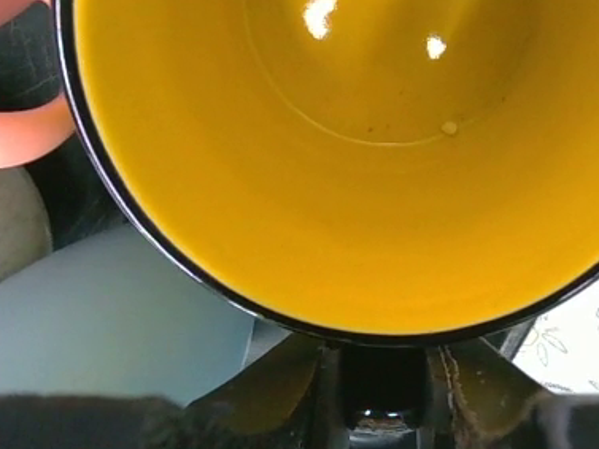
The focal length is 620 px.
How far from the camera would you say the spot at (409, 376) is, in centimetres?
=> roughly 10.5 centimetres
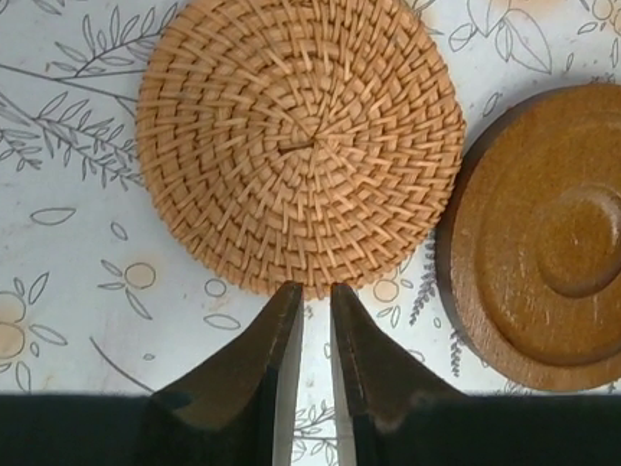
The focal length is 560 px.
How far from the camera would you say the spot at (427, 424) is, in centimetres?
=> roughly 3.6 centimetres
